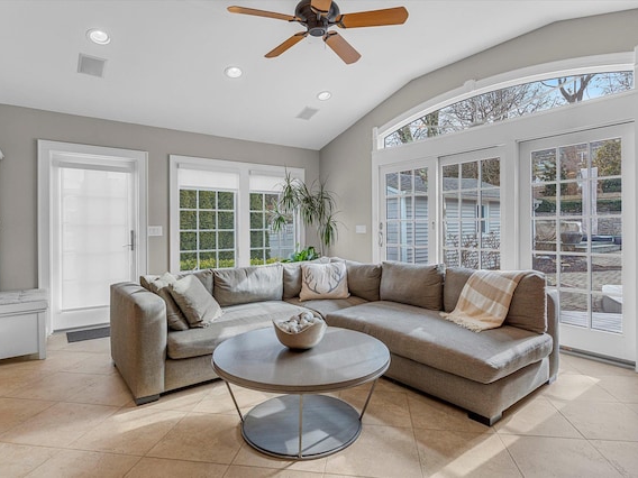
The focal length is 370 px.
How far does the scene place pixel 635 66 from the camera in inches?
115

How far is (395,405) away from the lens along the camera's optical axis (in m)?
2.46

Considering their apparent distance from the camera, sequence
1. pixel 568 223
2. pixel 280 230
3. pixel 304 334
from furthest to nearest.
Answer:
1. pixel 280 230
2. pixel 568 223
3. pixel 304 334

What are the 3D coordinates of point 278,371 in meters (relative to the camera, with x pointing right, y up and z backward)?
(-0.20, -0.67, -1.86)

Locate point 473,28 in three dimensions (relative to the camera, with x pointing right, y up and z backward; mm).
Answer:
(1431, 1950, -3443)

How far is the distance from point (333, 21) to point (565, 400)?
304 centimetres

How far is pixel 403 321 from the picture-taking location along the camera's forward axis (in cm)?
286

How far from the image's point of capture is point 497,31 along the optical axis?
350 centimetres

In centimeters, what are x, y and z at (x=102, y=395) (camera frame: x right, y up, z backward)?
(-153, -111, -264)

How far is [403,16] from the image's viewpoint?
243cm

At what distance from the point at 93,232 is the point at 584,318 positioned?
5.16m

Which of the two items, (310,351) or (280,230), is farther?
(280,230)

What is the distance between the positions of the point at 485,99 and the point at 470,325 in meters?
2.57

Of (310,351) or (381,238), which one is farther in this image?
(381,238)

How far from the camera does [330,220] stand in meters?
5.78

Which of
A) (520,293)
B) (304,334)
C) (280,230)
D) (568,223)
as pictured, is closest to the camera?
(304,334)

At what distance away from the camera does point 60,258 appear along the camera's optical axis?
4.15 m

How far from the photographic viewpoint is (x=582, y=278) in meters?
3.31

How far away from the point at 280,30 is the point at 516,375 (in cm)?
330

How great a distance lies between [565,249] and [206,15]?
374 centimetres

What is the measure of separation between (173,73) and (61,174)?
1748 mm

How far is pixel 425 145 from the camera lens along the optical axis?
4.42 meters

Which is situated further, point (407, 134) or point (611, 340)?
point (407, 134)
